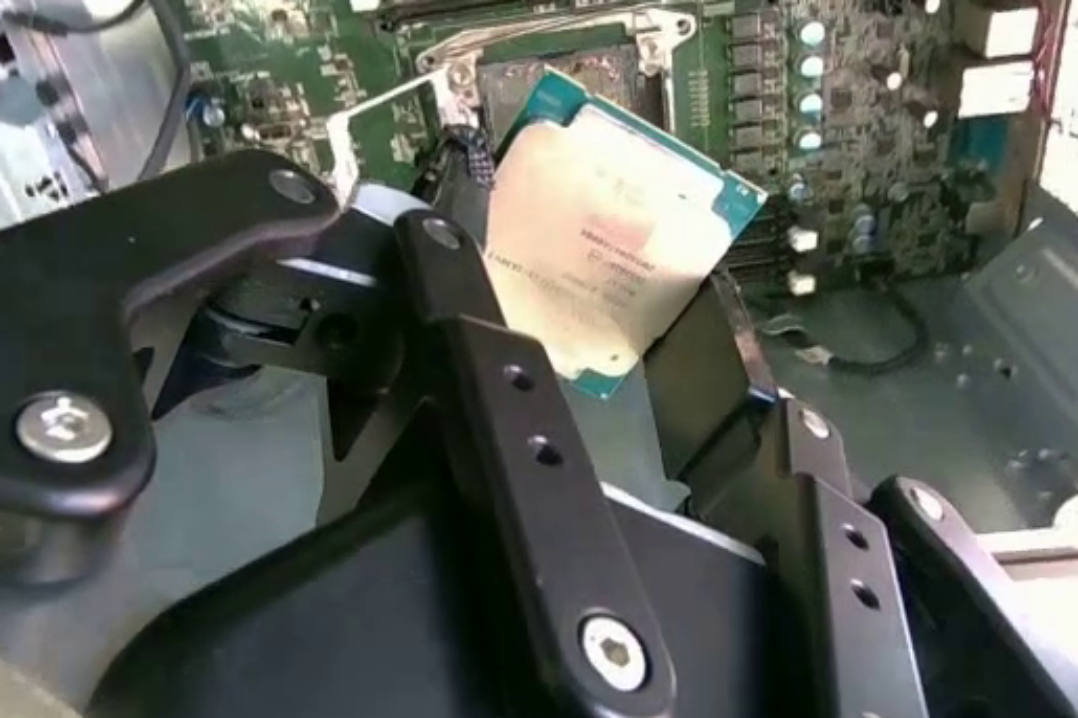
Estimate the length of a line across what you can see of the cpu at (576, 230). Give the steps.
Actual span: about 4.4 cm
Edge pixels: (492, 180), (689, 299)
Span in the image = sqrt((689 - 492)^2 + (299 - 180)^2) = 230 px
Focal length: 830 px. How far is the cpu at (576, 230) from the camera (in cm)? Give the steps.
Depth = focal length * actual span / span in the image = 830 * 4.4 / 230 = 15.9 cm
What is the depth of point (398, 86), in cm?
31.2
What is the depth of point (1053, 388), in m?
0.247
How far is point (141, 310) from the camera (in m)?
0.081
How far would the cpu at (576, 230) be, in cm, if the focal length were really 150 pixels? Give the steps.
Depth = focal length * actual span / span in the image = 150 * 4.4 / 230 = 2.9 cm
